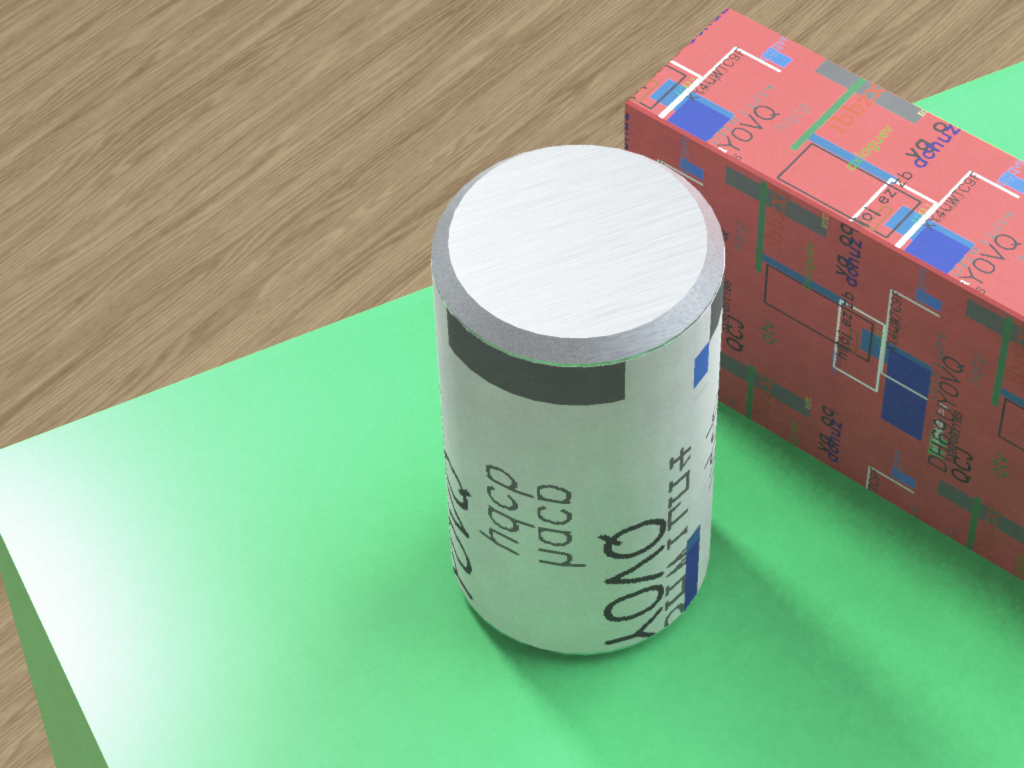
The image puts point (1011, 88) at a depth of 82.9 centimeters.
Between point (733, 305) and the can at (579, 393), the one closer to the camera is the can at (579, 393).
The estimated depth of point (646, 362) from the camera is 61.9 centimeters.
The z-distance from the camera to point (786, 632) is 71.0 centimeters.
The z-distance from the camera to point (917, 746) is 68.8 centimeters.
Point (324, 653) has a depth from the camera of 70.9 centimeters.
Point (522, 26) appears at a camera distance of 268.0 centimeters.
